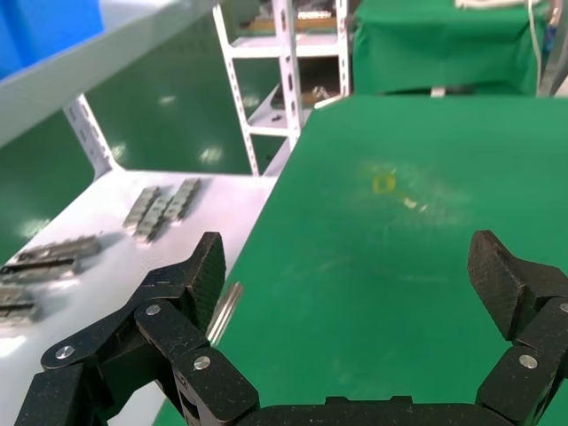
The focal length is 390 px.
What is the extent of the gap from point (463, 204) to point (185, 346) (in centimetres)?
47.1

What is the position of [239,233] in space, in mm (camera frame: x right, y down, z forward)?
(-72, 34, 645)

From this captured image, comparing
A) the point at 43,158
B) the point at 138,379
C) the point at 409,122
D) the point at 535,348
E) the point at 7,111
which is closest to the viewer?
the point at 535,348

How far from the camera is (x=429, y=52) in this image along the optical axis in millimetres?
1208

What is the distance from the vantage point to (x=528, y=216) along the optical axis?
452mm

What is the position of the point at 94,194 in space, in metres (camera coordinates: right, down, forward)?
(-0.369, -0.036, 0.792)

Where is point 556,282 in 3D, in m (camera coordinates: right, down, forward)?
(0.083, 0.021, 0.110)

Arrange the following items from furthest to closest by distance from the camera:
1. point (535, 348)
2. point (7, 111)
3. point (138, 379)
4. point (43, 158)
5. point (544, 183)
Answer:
point (43, 158)
point (544, 183)
point (7, 111)
point (138, 379)
point (535, 348)

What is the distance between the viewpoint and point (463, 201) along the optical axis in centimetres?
48.9

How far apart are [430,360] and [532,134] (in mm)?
446

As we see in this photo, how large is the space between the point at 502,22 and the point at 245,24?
3.040ft

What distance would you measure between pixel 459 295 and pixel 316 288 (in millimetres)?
150

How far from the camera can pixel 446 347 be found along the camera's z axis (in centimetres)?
34.3

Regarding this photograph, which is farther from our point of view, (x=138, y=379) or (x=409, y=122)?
(x=409, y=122)

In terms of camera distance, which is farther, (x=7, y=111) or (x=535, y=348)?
(x=7, y=111)

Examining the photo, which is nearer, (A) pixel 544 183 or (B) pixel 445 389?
(B) pixel 445 389

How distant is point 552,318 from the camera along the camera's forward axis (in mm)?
93

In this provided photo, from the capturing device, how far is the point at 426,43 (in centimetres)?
119.0

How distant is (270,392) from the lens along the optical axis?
1.113 ft

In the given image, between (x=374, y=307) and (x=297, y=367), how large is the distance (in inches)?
3.88

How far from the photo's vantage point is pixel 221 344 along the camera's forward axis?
38.4 cm

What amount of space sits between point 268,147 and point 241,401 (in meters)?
1.95

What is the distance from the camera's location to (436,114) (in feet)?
2.20
